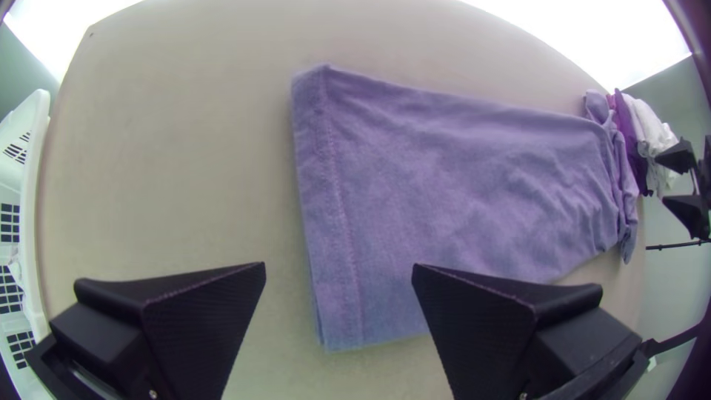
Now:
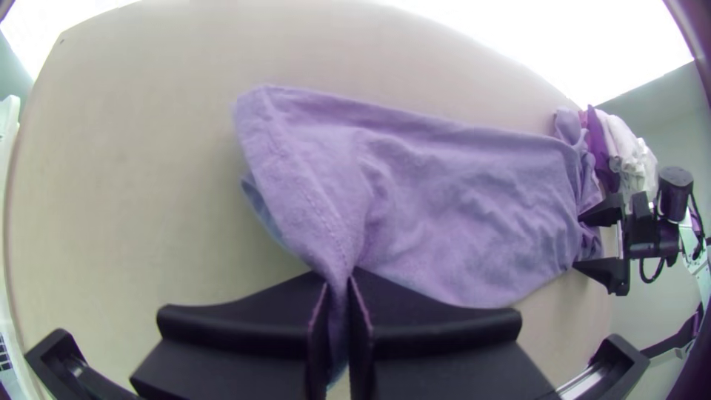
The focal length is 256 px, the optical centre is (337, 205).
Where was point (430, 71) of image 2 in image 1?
[471, 54]
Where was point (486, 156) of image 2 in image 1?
[528, 136]
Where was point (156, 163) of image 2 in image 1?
[212, 142]
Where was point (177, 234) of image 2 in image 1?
[238, 211]
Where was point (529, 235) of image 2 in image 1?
[570, 214]
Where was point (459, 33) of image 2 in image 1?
[491, 18]
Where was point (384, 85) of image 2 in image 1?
[431, 67]
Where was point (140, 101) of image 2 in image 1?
[189, 83]
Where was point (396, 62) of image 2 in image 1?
[439, 45]
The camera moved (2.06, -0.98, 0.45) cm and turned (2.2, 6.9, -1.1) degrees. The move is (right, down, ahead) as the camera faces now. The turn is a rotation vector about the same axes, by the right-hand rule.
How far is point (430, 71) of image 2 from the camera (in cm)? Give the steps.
In image 1: (471, 54)
Lens distortion: too large to triangulate
Estimated depth ≈ 21.5 cm
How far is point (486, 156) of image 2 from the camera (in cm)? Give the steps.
In image 1: (528, 136)
Lens distortion: too large to triangulate
Estimated depth ≈ 20.1 cm
